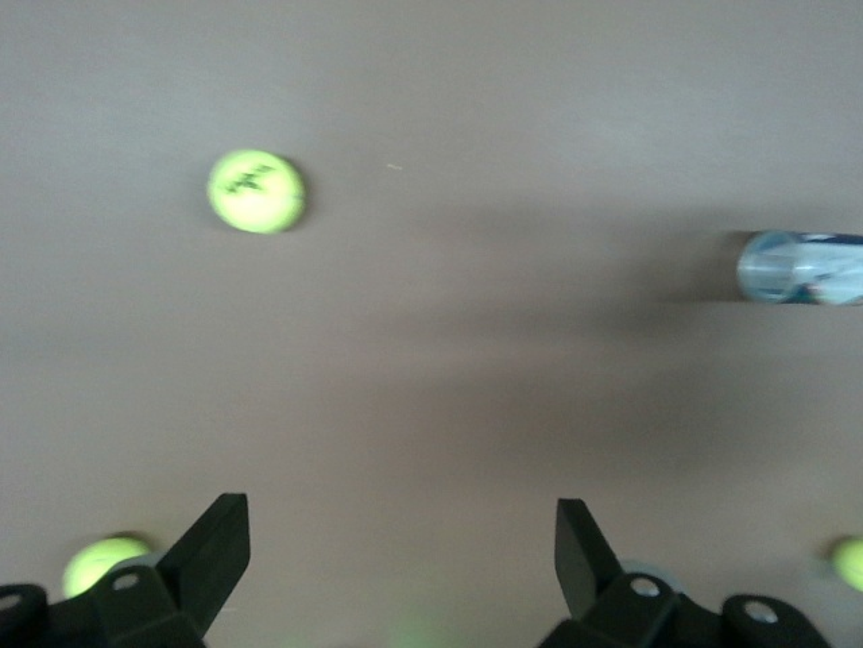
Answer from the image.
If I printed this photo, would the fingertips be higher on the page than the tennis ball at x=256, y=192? No.
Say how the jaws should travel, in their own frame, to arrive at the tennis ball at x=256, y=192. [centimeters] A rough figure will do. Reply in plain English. The move is 13cm left, 15cm up and 27cm forward.
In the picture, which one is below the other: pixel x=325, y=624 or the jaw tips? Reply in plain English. Pixel x=325, y=624 appears below the jaw tips in the picture.
